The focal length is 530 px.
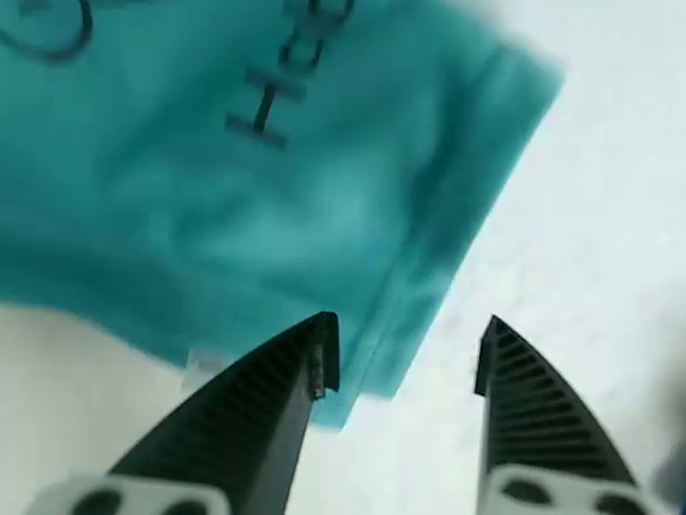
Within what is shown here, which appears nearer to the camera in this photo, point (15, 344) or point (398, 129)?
point (398, 129)

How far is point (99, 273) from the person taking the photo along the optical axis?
19.4 cm

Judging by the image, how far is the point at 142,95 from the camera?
17.5 centimetres

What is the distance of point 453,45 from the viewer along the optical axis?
0.550ft

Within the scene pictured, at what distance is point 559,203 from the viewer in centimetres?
18.2

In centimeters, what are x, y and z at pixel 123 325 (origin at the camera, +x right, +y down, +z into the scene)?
(-8.0, 2.5, 20.0)

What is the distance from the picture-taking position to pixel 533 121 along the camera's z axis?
174mm

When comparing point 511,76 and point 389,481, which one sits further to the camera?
point 389,481

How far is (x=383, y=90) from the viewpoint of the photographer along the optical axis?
0.563ft

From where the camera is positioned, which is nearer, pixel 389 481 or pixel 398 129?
pixel 398 129

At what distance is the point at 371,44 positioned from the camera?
6.62 inches

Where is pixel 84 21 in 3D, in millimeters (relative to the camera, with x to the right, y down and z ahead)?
(-81, -74, 170)

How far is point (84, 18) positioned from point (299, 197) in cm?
8.6

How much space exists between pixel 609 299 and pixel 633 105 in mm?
68

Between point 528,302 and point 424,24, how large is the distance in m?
0.10

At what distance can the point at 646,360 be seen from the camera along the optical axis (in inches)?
7.78

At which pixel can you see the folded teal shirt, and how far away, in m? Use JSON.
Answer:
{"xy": [216, 173], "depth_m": 0.179}
